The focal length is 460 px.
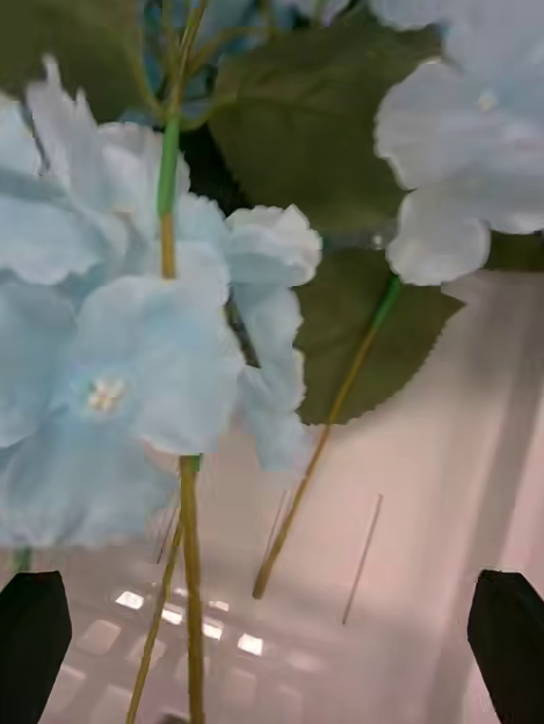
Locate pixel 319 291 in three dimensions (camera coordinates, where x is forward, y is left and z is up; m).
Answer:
(0.200, -0.021, 0.031)

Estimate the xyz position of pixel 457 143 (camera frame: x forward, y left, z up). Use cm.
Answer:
(13.2, -5.4, 6.5)

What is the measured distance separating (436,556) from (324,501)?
0.068 metres

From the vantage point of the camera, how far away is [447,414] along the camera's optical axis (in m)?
0.254

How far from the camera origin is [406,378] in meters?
0.233

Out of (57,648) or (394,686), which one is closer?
(57,648)

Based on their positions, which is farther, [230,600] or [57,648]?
[230,600]

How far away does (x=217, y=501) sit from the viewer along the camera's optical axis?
10.08 inches

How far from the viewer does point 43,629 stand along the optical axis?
0.297 ft

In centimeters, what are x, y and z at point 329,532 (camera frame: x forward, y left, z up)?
(25.1, -3.2, -9.4)

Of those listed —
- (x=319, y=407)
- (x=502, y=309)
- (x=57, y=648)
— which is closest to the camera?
(x=57, y=648)

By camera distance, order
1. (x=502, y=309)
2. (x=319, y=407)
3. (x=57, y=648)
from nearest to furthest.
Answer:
1. (x=57, y=648)
2. (x=319, y=407)
3. (x=502, y=309)

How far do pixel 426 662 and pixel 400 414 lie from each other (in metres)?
0.132

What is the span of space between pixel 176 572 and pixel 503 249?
25.2cm

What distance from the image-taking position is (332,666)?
0.242 meters

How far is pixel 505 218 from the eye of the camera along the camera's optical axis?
0.486ft

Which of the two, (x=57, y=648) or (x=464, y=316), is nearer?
(x=57, y=648)

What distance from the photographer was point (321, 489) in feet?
0.832

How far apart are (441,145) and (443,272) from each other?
0.153 feet

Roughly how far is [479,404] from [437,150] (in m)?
0.161

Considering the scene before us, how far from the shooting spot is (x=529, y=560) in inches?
9.83

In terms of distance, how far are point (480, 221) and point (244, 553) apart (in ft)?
0.665

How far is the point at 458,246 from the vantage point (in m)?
0.158
